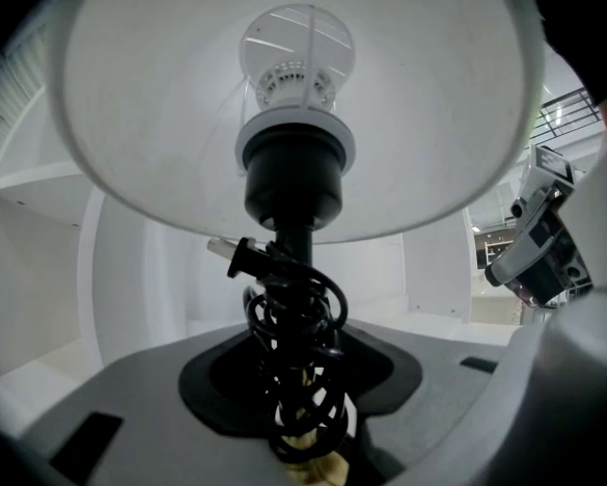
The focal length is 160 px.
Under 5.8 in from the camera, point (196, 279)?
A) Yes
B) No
B) No
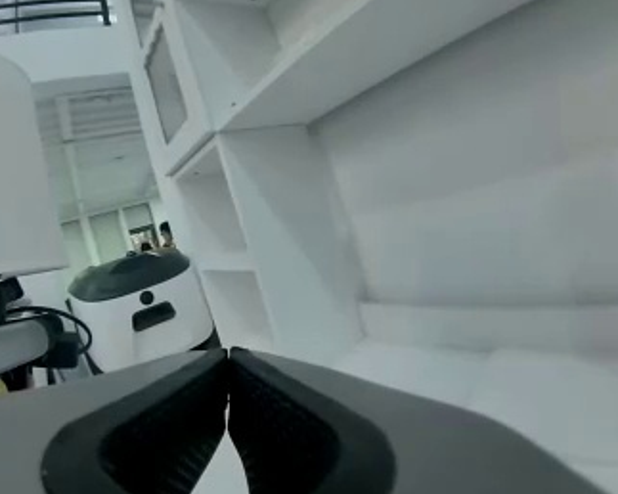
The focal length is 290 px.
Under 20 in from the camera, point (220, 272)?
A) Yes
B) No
B) No
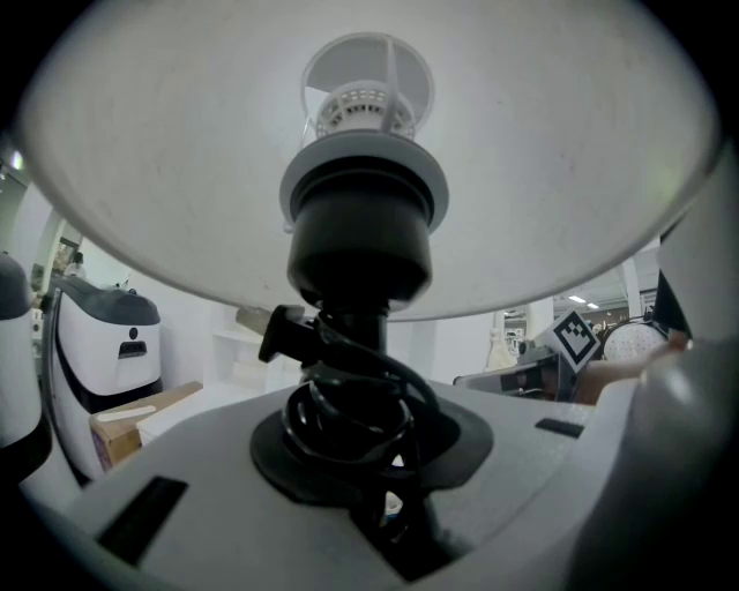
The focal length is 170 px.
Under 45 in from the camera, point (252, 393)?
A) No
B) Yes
B) Yes
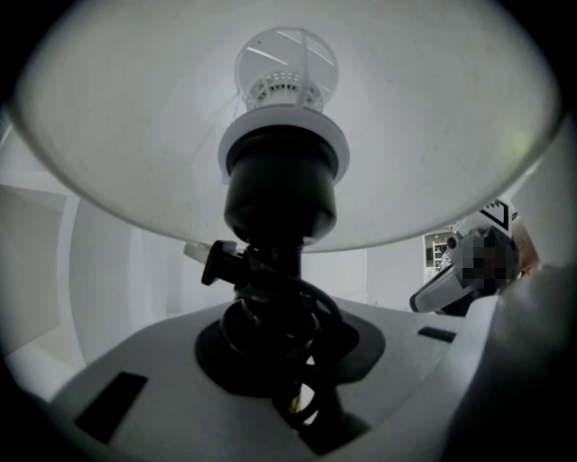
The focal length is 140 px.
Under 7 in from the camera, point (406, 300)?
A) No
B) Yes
A) No
